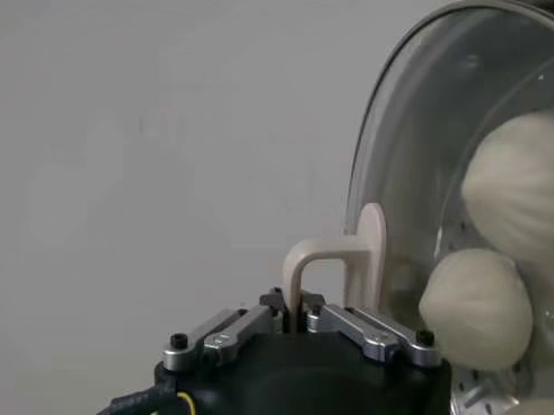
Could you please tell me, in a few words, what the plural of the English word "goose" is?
The plural is "geese".
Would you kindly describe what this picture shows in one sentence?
A black and silver gripper is at a pale curved handle on the side of a transparent container holding round white items that look like steamed buns, with a plain light grey surface beside it.
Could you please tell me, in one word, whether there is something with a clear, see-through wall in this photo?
Yes
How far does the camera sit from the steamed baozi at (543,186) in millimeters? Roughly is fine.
169 millimetres
